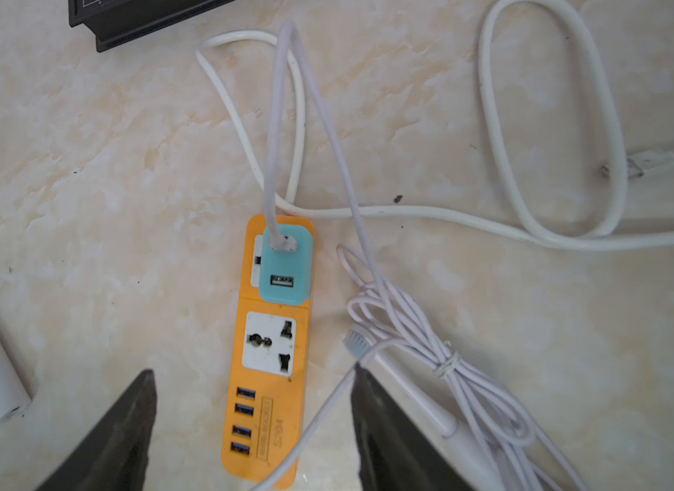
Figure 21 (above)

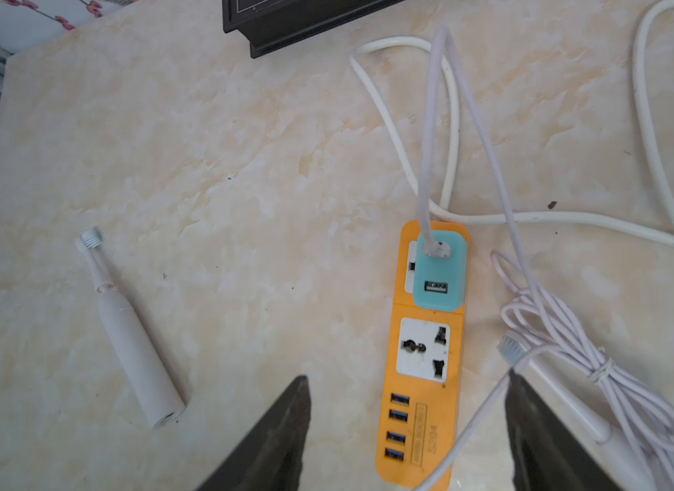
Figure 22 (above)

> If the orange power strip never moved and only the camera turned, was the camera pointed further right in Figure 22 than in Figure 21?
no
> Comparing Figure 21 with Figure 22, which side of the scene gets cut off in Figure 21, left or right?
left
